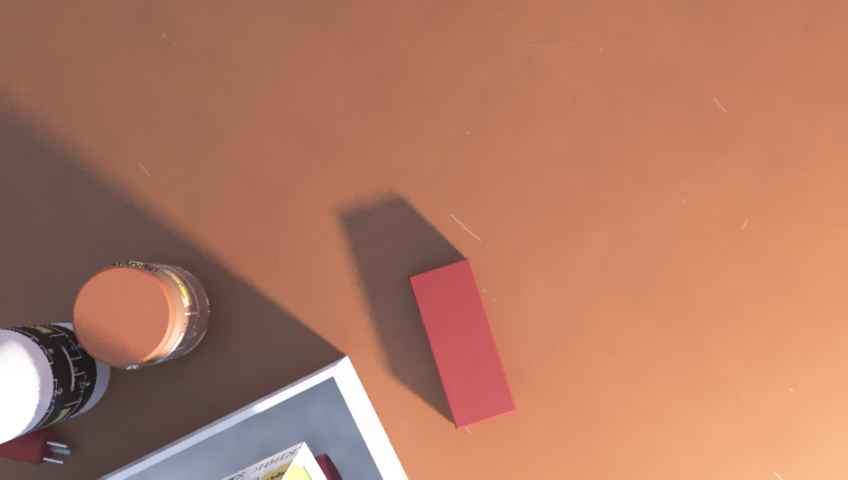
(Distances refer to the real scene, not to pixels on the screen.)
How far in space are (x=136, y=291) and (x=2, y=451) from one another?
203mm

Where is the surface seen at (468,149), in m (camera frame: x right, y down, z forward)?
(0.036, -0.074, 0.980)

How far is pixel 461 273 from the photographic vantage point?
3.099ft

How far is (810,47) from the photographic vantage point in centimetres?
98.4

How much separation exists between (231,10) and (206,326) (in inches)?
10.15

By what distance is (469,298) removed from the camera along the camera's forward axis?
94.4 centimetres

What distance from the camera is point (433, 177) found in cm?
97.9

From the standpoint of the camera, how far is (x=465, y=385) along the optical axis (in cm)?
94.1

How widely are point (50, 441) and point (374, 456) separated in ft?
0.903

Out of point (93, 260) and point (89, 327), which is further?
point (93, 260)

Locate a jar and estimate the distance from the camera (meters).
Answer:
[140,314], 0.838 meters

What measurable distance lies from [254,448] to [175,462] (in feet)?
0.211

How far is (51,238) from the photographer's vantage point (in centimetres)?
97.7

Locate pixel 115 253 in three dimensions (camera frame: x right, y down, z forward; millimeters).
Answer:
(-250, 11, 976)

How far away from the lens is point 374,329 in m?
0.974

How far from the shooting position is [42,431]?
3.133 feet

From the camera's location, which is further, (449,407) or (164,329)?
(449,407)

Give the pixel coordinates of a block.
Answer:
[462, 343]
